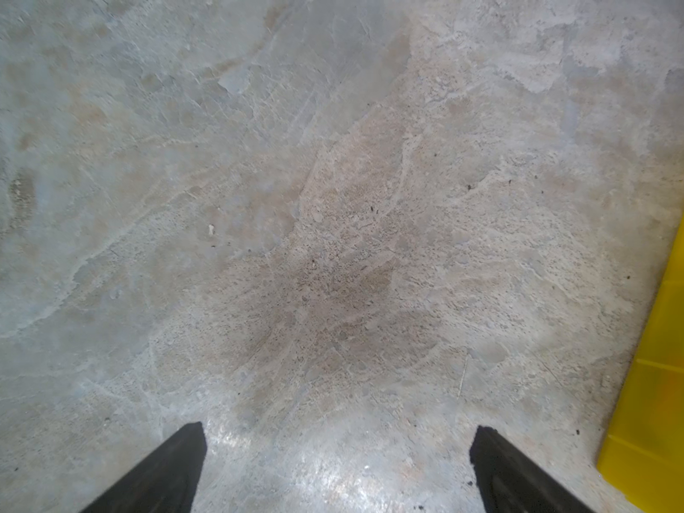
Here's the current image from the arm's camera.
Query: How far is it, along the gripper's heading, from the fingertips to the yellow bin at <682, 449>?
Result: Only counting the approach direction, the yellow bin at <682, 449> is forward of the fingertip plane by 0.018 metres.
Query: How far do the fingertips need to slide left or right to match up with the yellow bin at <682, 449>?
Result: In the left-right direction, the yellow bin at <682, 449> is displaced from the claw by 0.155 metres right.
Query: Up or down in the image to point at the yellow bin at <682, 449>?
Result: In my own camera frame, to point at the yellow bin at <682, 449> I have to go down.
